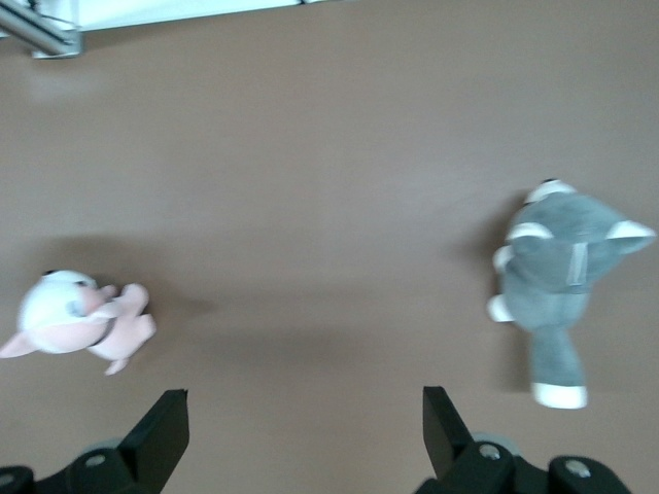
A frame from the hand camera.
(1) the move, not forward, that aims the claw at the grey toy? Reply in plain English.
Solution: The lateral and vertical move bringing the gripper in line with the grey toy is 26.3 cm right and 4.0 cm up.
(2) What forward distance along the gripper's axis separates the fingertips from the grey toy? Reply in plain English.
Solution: Along the gripper's pointing direction, the grey toy lies ahead of the fingertips by 26.1 cm.
